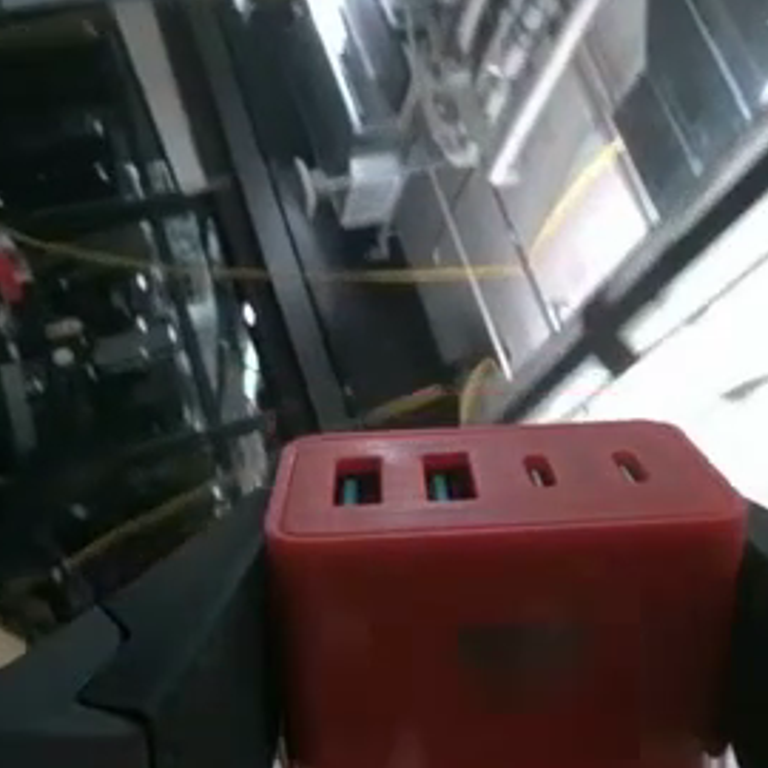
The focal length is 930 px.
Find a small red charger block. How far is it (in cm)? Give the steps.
Location: (504, 558)
Edges: (283, 648), (726, 648)
Size in pixels = 726 - 283 = 443 px
True size ≈ 4.1 cm
Depth = focal length * true size / size in pixels = 930 * 4.1 / 443 = 8.6 cm
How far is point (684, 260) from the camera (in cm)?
186.8
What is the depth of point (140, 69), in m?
5.426
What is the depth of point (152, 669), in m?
0.065
